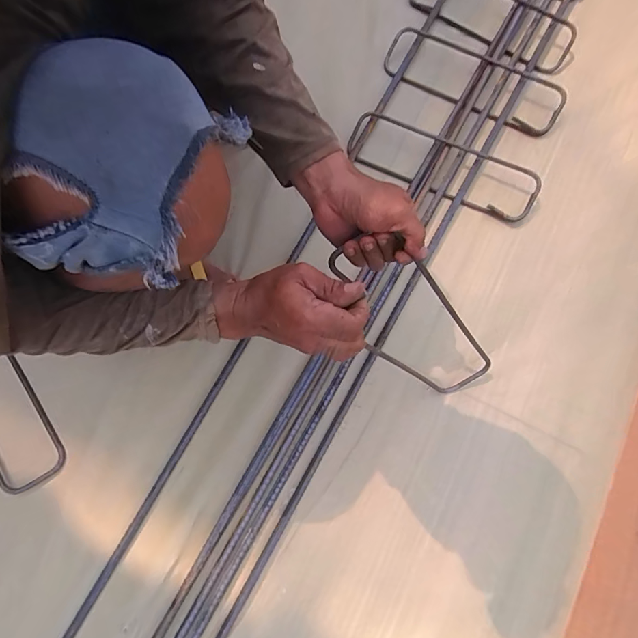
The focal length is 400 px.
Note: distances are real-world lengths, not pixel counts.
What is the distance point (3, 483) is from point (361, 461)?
0.486m

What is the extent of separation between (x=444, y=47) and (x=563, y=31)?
214mm

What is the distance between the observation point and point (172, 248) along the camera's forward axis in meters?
0.220

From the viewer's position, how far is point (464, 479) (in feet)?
1.829

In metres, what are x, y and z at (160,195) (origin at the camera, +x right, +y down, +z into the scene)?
(-0.086, -0.067, 0.217)

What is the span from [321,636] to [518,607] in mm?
257

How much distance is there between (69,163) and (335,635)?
59.2cm

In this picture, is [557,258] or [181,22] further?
[557,258]

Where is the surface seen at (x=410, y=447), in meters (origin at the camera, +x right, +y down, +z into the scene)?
(0.129, 0.181, 0.564)

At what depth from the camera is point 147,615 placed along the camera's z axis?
0.505m

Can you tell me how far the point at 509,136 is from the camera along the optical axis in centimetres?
68.2

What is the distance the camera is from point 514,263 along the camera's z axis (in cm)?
63.7

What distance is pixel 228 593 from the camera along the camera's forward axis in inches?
19.94

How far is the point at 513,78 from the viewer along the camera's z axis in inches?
27.59

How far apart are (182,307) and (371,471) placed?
0.360m

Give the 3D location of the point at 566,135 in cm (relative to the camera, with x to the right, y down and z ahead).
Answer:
(42.3, -31.3, 68.5)

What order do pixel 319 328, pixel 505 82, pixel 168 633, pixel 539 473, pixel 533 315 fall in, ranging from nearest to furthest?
1. pixel 319 328
2. pixel 168 633
3. pixel 539 473
4. pixel 533 315
5. pixel 505 82

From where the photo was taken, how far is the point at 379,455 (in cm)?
56.1

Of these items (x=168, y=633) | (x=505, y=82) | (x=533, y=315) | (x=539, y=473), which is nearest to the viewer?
(x=168, y=633)

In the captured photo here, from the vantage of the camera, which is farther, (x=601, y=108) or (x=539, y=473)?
(x=601, y=108)

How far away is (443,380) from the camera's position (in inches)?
22.70

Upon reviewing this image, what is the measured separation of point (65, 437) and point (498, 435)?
0.611m
